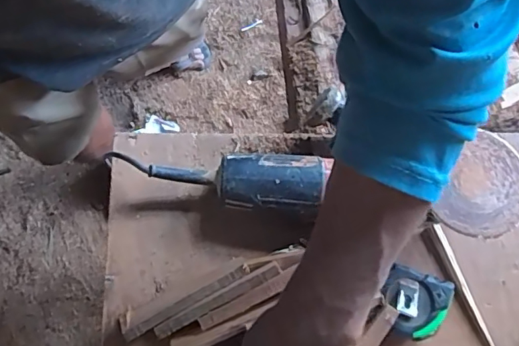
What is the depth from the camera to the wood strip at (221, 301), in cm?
45.2
